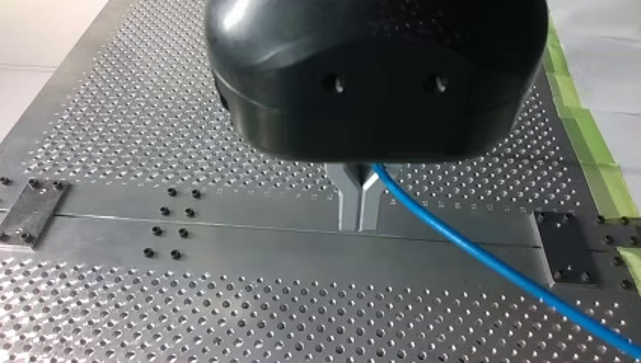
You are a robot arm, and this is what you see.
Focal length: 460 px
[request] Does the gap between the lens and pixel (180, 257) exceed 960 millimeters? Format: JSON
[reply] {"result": false}
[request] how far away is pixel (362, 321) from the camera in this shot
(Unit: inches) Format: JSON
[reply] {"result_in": 18.4}
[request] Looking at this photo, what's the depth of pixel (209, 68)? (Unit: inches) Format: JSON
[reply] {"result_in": 29.5}
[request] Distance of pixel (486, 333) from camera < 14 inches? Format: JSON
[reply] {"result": false}
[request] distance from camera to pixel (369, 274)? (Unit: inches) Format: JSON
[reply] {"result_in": 19.9}
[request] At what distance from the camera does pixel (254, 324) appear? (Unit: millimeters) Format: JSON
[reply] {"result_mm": 465}
